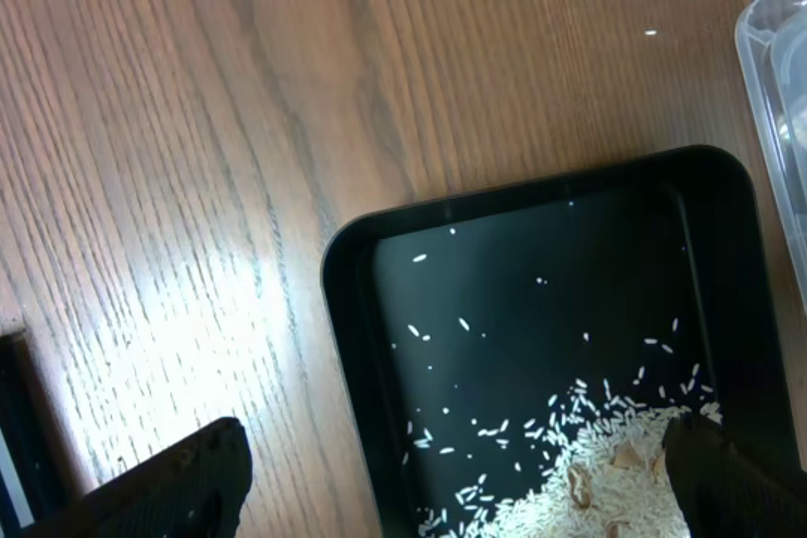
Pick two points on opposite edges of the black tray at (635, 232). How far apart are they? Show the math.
Actual span ≈ 19.0 cm
Edge pixels: (346, 378), (769, 301)
Span in the image = √((769 - 346)² + (378 - 301)²) = 430 px
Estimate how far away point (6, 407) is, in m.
0.216
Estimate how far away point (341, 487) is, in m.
0.245
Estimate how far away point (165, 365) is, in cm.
23.2
